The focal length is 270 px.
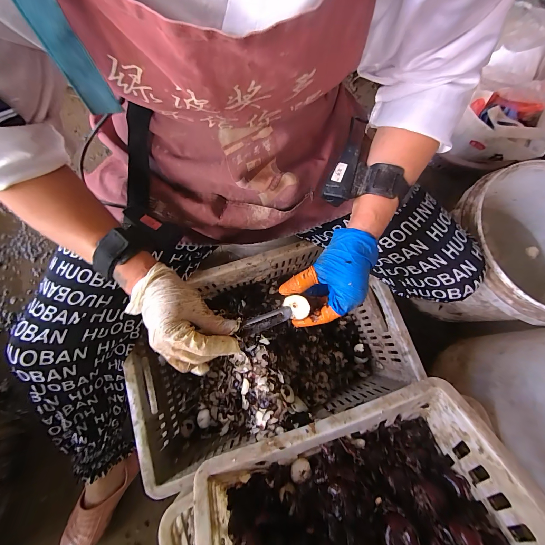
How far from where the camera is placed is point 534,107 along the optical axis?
0.654 m

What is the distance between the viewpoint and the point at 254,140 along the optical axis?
0.312 meters

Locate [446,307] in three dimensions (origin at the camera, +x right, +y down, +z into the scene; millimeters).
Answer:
(405, 82, 622)

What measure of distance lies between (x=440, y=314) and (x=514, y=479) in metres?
0.450

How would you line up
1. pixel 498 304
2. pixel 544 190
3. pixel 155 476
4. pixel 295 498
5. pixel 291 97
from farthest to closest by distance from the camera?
pixel 544 190 → pixel 498 304 → pixel 155 476 → pixel 295 498 → pixel 291 97

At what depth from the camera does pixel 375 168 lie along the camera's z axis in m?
0.304

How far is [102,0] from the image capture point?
148 millimetres

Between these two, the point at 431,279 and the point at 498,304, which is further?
the point at 498,304

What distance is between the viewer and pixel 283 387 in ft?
1.489

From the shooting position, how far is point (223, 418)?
1.744 ft

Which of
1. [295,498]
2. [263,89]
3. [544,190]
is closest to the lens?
[263,89]

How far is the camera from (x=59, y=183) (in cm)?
27.5

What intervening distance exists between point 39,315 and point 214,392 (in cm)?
33.0

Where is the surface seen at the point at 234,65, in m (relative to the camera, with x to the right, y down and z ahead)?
(-0.026, -0.139, 0.179)

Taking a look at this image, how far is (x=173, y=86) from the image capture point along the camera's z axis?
0.662ft

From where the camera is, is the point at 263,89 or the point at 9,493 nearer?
the point at 263,89

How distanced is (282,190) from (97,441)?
0.549 m

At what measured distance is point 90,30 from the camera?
6.72 inches

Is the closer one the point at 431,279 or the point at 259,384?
the point at 431,279

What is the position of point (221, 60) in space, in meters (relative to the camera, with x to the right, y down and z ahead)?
(-0.033, -0.138, 0.174)

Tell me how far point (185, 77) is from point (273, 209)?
7.33 inches

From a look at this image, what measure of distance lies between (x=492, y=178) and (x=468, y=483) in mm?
496

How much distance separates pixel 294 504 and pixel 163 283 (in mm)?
333
